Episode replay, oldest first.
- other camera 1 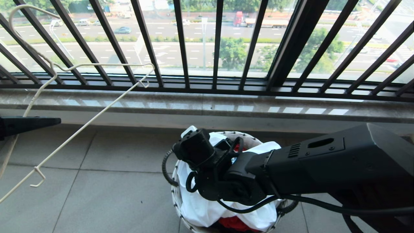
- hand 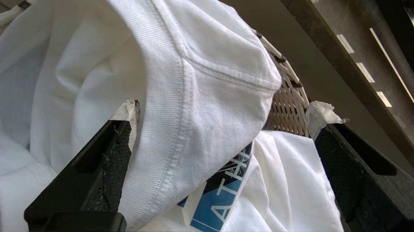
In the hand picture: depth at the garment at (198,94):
115 mm
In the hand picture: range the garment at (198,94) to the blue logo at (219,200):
86 mm
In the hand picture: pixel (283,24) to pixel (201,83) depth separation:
293 mm
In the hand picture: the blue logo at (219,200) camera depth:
161 mm
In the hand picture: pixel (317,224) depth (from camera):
221 mm
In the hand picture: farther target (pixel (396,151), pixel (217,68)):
Pixel (396,151)
